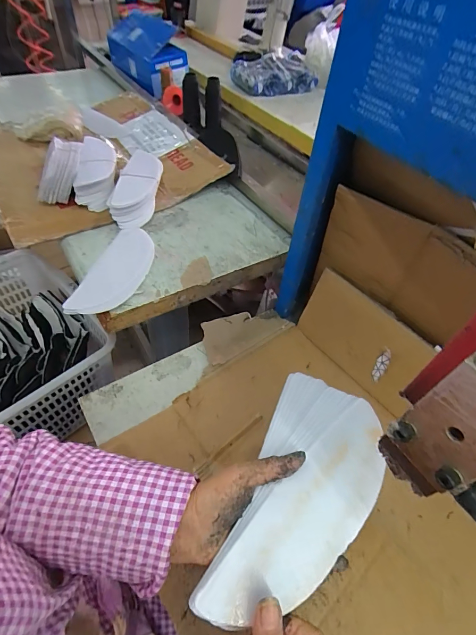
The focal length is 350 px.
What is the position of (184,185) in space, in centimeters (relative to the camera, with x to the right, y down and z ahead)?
(-12.0, -29.3, 80.3)

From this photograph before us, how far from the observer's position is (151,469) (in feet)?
0.997

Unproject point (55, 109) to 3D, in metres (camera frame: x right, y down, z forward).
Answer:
(-0.485, -0.545, 0.957)

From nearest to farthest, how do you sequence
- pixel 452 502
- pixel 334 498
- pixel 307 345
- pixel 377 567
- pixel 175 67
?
pixel 334 498, pixel 377 567, pixel 452 502, pixel 307 345, pixel 175 67

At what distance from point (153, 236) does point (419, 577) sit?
26.61 inches

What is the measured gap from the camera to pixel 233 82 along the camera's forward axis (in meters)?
1.100

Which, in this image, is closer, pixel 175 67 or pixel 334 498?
pixel 334 498

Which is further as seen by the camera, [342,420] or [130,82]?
[130,82]

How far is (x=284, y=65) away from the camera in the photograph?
3.443 ft

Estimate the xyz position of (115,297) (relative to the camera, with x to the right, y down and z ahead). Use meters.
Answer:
(-0.199, -0.030, 0.565)

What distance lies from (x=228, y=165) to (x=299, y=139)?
0.821 ft

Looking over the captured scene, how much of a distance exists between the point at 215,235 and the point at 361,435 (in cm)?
49.6

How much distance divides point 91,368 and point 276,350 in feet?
1.242

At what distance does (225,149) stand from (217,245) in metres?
0.309

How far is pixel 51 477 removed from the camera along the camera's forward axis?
288 millimetres

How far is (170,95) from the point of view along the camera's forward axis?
1.044m

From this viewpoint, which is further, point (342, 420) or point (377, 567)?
point (377, 567)

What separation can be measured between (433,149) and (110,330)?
48.5cm

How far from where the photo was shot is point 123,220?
2.301 feet

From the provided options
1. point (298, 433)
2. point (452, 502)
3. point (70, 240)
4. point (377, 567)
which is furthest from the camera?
point (70, 240)

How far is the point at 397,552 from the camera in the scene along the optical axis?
40.5cm

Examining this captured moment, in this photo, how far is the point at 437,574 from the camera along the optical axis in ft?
1.290

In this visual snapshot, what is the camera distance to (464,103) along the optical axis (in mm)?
295
